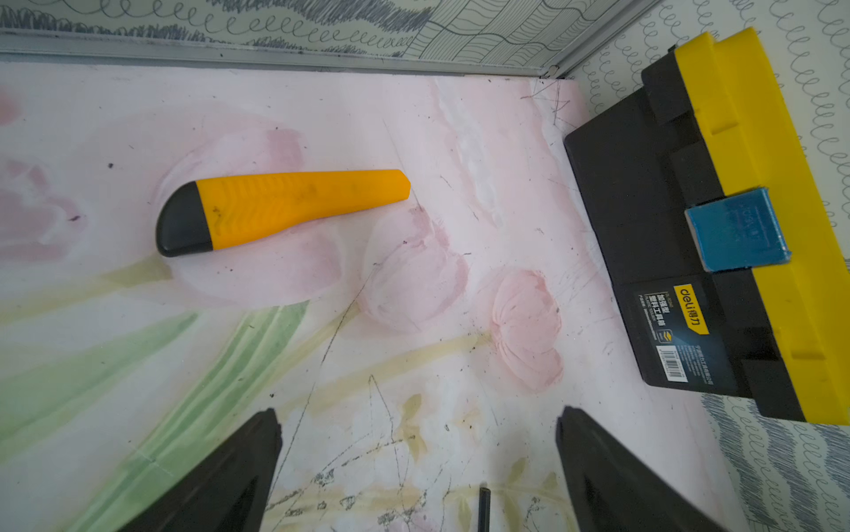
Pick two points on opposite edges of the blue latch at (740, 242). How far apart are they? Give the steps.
True size ≈ 6.6 cm
Edge pixels: (727, 197), (748, 268)
Size in pixels = sqrt((748 - 727)^2 + (268 - 197)^2) = 74 px
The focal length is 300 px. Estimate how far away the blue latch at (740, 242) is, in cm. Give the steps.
Distance = focal length * true size / size in pixels = 300 * 6.6 / 74 = 26.8 cm
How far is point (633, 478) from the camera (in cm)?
6.6
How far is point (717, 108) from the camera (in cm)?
27.8
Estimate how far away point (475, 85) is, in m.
0.328
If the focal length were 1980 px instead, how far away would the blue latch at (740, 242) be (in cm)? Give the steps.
Distance = focal length * true size / size in pixels = 1980 * 6.6 / 74 = 176.6 cm
